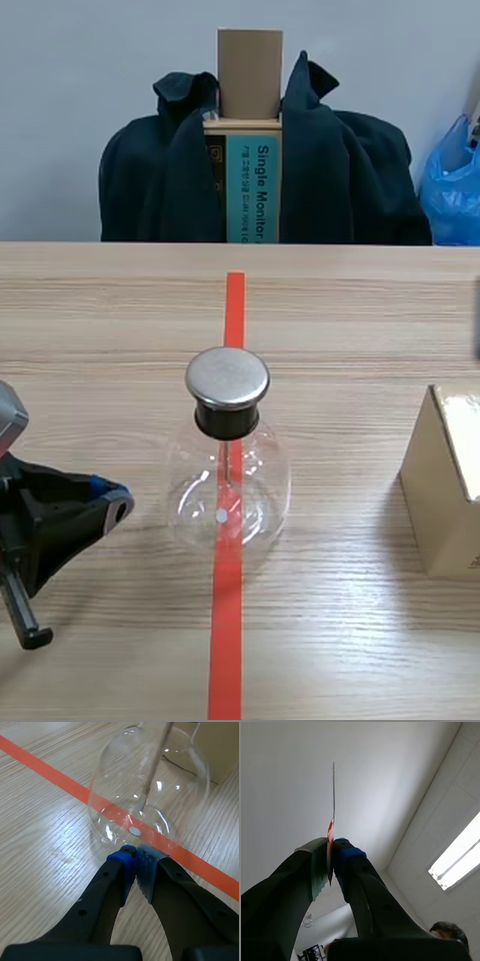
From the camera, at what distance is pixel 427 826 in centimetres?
181.2

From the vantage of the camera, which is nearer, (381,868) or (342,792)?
(342,792)

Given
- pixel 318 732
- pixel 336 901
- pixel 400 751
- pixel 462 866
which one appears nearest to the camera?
pixel 318 732

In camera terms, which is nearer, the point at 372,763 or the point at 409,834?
the point at 372,763

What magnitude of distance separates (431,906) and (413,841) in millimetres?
776

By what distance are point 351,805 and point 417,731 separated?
2.029ft

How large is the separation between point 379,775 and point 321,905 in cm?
177.7

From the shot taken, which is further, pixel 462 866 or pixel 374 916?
pixel 462 866

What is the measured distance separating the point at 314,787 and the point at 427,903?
1.807 meters

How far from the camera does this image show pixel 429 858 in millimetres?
1945

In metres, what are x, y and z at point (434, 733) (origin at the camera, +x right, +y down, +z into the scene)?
(0.474, -0.693, 1.260)

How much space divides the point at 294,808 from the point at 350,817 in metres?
0.462

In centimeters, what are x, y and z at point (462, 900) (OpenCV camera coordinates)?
(91.5, 52.9, 178.2)

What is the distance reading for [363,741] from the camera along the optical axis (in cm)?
106.6

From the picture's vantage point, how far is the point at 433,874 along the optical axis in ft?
6.472

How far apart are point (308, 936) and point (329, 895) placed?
619 mm

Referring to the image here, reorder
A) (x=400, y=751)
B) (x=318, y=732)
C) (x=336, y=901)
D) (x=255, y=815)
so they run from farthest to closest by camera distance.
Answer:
(x=336, y=901) → (x=400, y=751) → (x=255, y=815) → (x=318, y=732)

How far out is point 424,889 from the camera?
7.184ft

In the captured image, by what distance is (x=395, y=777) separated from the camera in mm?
1397

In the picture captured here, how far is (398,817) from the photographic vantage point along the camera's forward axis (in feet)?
5.965

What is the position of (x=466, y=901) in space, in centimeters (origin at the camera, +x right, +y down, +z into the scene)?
(93.2, 53.4, 175.5)

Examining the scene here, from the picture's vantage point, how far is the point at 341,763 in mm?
1105

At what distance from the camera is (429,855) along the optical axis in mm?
1930
